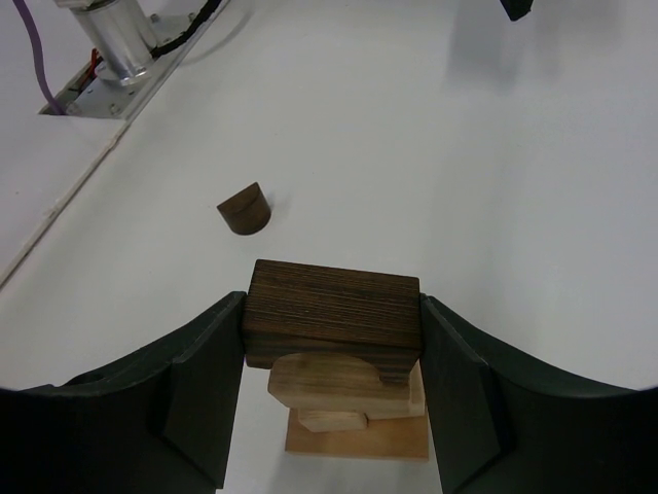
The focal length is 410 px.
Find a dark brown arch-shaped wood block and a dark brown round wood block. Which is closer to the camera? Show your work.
Dark brown arch-shaped wood block: at (302, 309), depth: about 13.3 cm
Dark brown round wood block: at (245, 211), depth: about 29.1 cm
Depths: 13.3 < 29.1
Answer: dark brown arch-shaped wood block
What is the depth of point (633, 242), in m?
0.252
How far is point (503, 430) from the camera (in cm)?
7.3
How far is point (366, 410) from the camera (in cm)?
18.0
